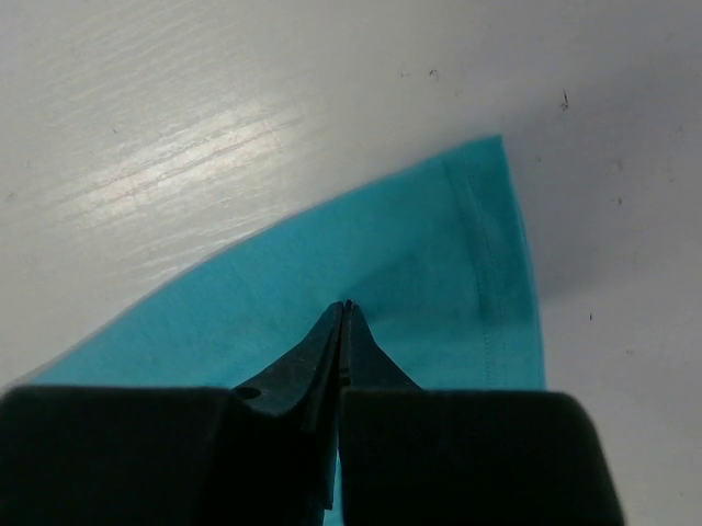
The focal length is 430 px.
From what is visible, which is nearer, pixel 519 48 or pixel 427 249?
pixel 519 48

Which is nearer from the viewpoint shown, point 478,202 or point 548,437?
point 548,437

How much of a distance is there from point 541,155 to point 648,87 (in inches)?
1.38

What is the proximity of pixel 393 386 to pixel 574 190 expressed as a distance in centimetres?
9.7

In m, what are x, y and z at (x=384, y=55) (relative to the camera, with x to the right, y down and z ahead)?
(0.007, -0.060, 0.126)

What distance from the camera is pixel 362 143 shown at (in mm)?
135

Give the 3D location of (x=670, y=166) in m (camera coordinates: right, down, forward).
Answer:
(0.097, -0.030, 0.133)

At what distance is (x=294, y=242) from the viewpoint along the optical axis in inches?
5.78

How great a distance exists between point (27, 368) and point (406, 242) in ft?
0.517

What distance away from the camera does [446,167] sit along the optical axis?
13.6 cm

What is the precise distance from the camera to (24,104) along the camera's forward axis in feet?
0.443

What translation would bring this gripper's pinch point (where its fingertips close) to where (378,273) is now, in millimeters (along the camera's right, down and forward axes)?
(12, -14, 0)

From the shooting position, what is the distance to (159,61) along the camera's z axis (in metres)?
0.129

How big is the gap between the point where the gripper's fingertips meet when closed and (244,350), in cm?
4.3

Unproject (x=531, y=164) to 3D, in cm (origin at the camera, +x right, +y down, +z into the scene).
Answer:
(5.4, -3.0, 13.5)

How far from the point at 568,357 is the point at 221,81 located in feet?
0.499

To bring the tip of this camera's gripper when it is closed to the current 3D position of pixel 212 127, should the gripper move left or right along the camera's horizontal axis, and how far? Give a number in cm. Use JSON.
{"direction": "left", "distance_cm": 4.1}

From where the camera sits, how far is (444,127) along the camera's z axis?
132mm

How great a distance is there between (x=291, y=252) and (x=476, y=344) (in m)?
0.075

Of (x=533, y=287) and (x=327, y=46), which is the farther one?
(x=533, y=287)

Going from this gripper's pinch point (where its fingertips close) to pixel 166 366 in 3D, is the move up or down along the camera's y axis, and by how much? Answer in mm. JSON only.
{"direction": "down", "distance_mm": 22}

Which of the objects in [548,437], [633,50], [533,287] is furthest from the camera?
[533,287]

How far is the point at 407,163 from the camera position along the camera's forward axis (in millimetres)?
137

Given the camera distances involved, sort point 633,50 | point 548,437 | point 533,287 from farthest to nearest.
point 533,287 > point 633,50 > point 548,437

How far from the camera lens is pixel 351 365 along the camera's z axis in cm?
9.1

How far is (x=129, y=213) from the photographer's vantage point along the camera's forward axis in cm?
14.6

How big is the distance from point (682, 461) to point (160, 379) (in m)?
0.212
